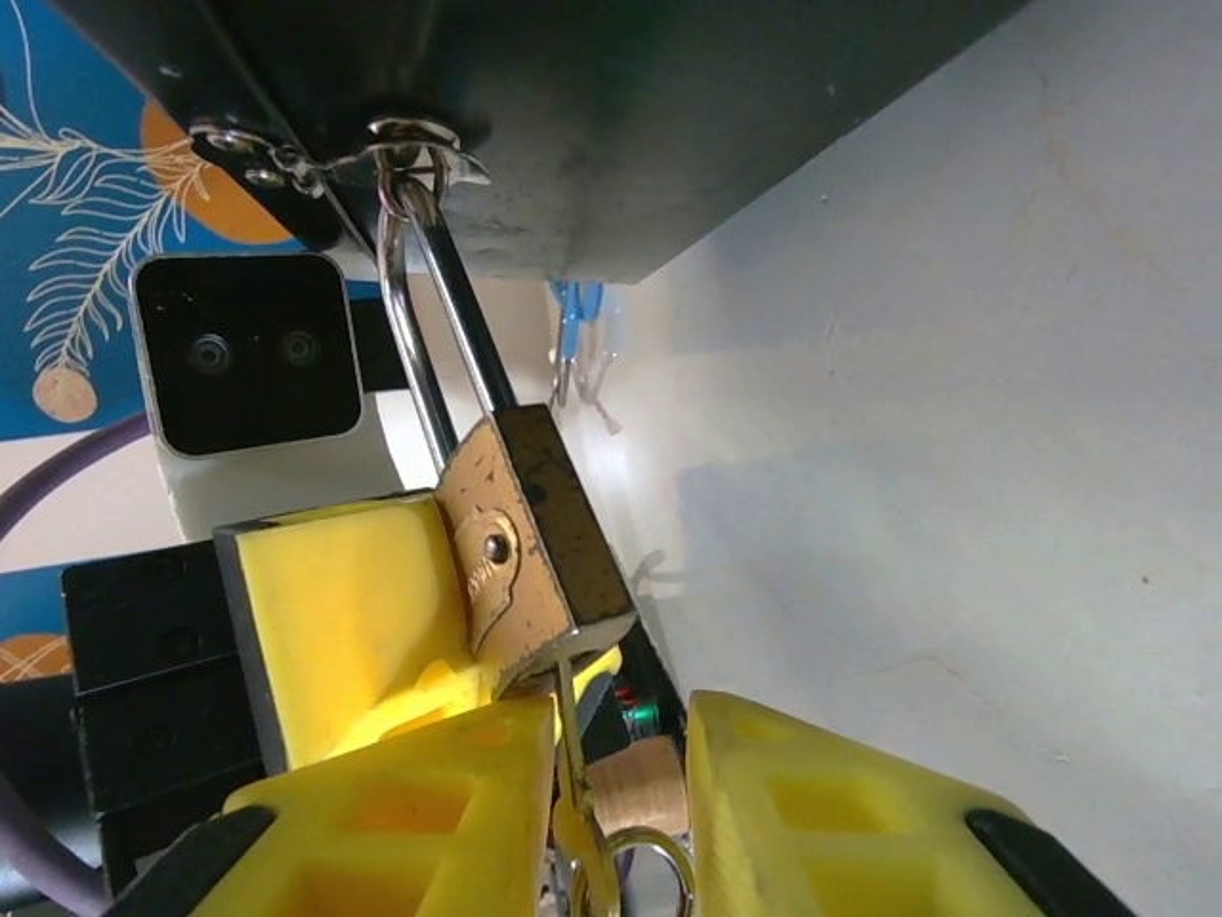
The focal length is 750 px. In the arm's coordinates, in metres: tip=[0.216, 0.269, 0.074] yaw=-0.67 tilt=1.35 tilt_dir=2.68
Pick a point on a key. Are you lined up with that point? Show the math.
Key: pixel (568, 734)
Going straight down, the gripper lands at: (1076, 636)
Gap right in the image ~ 0.002 m
Gap up in the image ~ 0.003 m
Image right, in the arm's axes = (cos(yaw), sin(yaw)) = (cos(-0.67), sin(-0.67)) = (0.784, -0.621)
Image up, in the arm's axes = (-sin(yaw), cos(yaw)) = (0.621, 0.784)
Move = gap right * image right + gap up * image up = 0.002 * (0.784, -0.621) + 0.003 * (0.621, 0.784) = (0.003, 0.001) m
New position = tip + move = (0.216, 0.269) + (0.003, 0.001) = (0.219, 0.270) m
Distance to move = sqrt(0.003**2 + 0.001**2) = 0.003 m
Lined up (within 0.02 m)? 0.003 < 0.02, so yes
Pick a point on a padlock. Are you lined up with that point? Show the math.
Padlock: pixel (531, 554)
Going straight down, the gripper lands at: (1076, 636)
Gap right in the image ~ -0.001 m
Gap up in the image ~ 0.031 m
Image right, in the arm's axes = (cos(yaw), sin(yaw)) = (cos(-0.67), sin(-0.67)) = (0.784, -0.621)
Image up, in the arm's axes = (-sin(yaw), cos(yaw)) = (0.621, 0.784)
Move = gap right * image right + gap up * image up = -0.001 * (0.784, -0.621) + 0.031 * (0.621, 0.784) = (0.018, 0.025) m
New position = tip + move = (0.216, 0.269) + (0.018, 0.025) = (0.234, 0.294) m
Distance to move = sqrt(0.018**2 + 0.025**2) = 0.031 m
Lined up (within 0.02 m)? 0.031 >= 0.02, so no
